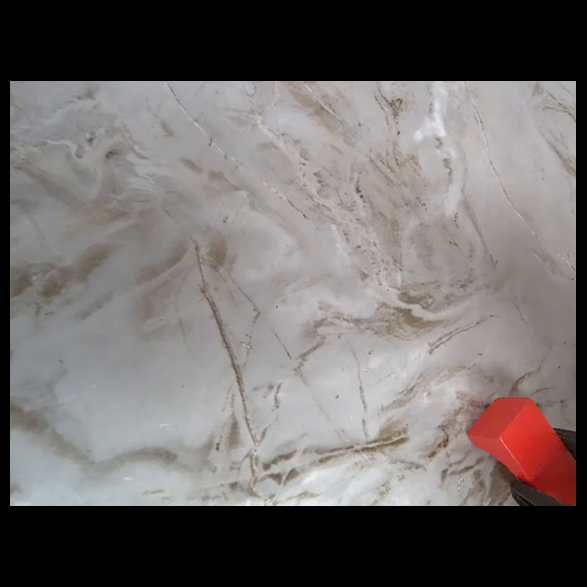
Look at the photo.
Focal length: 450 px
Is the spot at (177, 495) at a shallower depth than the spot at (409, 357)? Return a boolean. true
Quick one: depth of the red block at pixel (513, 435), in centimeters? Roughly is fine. 21cm
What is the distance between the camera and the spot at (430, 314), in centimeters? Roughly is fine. 25cm
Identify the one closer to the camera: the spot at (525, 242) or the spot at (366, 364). the spot at (366, 364)
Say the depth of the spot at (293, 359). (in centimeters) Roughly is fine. 22cm
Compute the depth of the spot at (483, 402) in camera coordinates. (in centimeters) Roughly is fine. 25cm
